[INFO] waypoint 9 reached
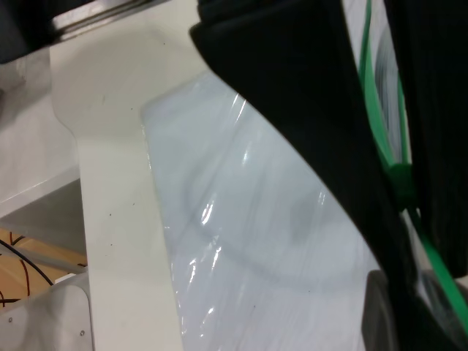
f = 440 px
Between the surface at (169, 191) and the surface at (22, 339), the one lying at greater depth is the surface at (22, 339).
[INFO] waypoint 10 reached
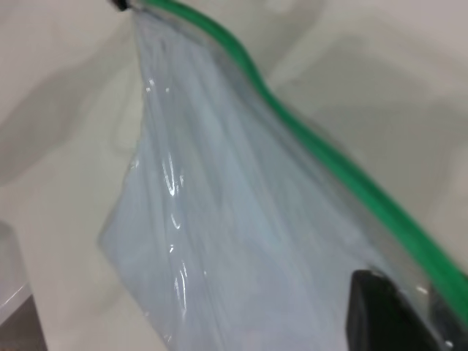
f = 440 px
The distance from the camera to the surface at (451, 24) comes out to 11.6 in.
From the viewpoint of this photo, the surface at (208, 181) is 13.7 in away.
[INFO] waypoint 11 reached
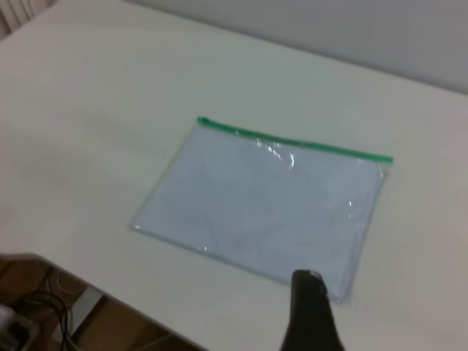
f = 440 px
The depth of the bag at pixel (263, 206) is 25.1 in.
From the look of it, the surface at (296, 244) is 23.5 in from the camera.
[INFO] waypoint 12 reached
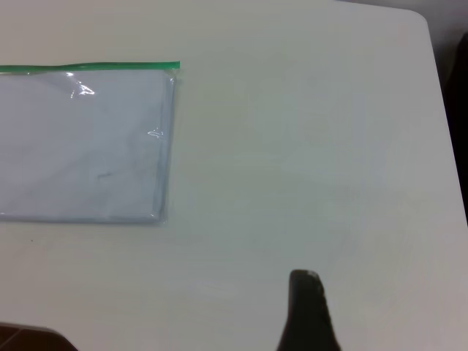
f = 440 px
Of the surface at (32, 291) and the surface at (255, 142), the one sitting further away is the surface at (255, 142).
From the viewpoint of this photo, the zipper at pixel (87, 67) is 24.3 in away.
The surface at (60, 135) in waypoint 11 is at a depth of 29.9 in.
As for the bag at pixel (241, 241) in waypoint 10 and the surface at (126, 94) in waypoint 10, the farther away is the surface at (126, 94) in waypoint 10.
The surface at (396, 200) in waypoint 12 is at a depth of 21.3 in.
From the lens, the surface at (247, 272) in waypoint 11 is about 22.9 in away.
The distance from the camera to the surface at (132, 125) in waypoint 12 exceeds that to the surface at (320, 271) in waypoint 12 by 3.2 in.
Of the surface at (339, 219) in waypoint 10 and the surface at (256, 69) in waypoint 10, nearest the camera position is the surface at (339, 219) in waypoint 10.
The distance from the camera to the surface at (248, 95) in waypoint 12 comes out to 24.1 in.
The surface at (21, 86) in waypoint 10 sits 22.5 in from the camera.
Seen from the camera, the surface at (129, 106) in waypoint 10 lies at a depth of 17.6 in.
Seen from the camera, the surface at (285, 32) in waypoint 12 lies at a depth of 26.9 in.
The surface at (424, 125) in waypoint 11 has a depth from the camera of 27.8 in.
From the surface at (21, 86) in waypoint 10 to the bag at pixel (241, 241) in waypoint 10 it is 16.1 in.
